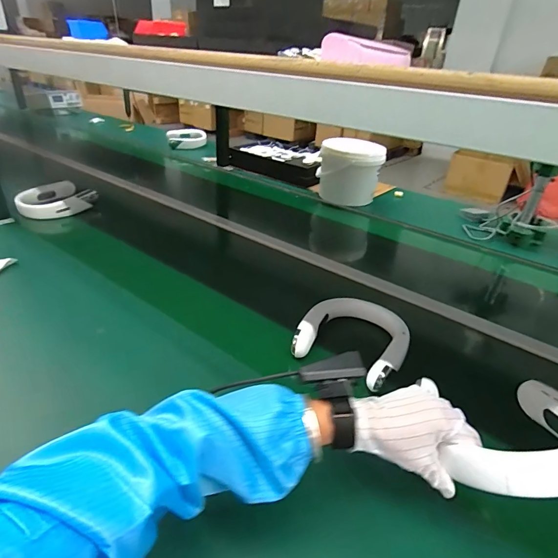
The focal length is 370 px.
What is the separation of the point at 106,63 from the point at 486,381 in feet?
4.984

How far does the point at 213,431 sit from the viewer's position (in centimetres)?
33.9

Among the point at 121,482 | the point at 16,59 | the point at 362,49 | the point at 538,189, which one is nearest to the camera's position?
the point at 121,482

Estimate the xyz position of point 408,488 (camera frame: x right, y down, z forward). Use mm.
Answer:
(155, 251, 449)

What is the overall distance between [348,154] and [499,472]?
1.139 meters

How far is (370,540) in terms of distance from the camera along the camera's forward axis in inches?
16.28

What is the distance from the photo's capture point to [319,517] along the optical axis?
435 millimetres

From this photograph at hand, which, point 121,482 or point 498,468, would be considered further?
point 498,468

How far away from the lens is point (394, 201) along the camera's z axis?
5.141 feet

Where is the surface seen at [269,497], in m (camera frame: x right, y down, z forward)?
(-0.009, 0.209, 0.358)

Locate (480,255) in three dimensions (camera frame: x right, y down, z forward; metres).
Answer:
(0.665, -0.077, 1.240)

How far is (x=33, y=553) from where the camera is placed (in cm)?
22.1

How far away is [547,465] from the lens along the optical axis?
343 mm

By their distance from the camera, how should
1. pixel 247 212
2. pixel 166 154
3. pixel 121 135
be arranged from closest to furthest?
pixel 247 212 → pixel 166 154 → pixel 121 135

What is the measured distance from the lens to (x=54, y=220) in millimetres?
1140

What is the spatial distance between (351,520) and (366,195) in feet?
3.903

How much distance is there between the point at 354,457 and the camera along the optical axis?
473 millimetres

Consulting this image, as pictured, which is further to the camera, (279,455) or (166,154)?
(166,154)

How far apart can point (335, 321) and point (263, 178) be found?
101.7 cm

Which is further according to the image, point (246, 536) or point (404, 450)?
point (246, 536)

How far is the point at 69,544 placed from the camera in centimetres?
24.2

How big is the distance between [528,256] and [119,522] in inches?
50.82

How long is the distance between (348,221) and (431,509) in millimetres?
1104
